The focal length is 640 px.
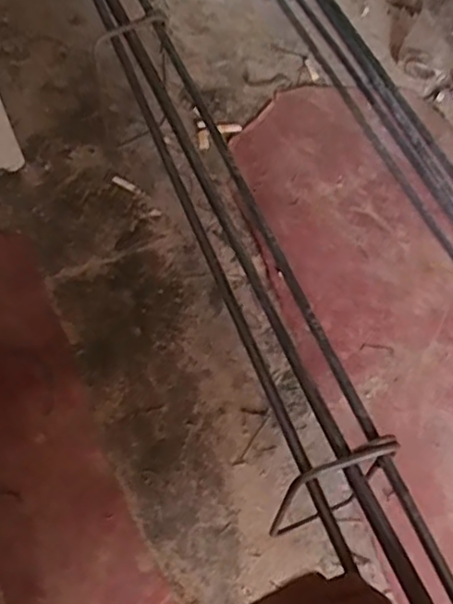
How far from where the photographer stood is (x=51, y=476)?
560 mm

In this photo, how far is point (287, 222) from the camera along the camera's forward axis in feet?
2.31

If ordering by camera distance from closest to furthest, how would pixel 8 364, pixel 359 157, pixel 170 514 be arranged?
pixel 170 514
pixel 8 364
pixel 359 157

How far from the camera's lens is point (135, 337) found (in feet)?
2.06

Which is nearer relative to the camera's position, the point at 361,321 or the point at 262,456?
the point at 262,456

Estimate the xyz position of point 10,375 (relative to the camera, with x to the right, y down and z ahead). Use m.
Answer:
(-0.207, 0.071, 0.602)

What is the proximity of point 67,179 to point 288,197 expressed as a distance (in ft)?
0.84

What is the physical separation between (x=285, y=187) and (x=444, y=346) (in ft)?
0.82

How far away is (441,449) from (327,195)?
306 millimetres

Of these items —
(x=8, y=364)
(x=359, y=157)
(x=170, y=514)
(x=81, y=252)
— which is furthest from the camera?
(x=359, y=157)

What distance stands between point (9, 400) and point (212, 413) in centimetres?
19.2

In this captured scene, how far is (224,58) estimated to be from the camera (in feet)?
2.77

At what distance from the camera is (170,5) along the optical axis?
92.5 cm

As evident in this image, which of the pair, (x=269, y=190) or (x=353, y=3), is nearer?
(x=269, y=190)

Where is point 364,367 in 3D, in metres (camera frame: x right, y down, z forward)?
(0.133, 0.064, 0.614)

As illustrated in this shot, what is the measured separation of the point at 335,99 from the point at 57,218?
1.213 ft

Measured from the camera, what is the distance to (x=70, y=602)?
1.676 feet

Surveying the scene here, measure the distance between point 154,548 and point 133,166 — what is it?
0.43 m

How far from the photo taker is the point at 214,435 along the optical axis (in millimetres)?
583

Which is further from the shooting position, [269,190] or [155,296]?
[269,190]

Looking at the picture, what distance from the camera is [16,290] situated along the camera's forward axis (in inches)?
25.73

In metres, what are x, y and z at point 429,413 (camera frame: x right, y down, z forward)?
(0.189, 0.104, 0.591)

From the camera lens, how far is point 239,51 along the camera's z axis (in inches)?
33.58
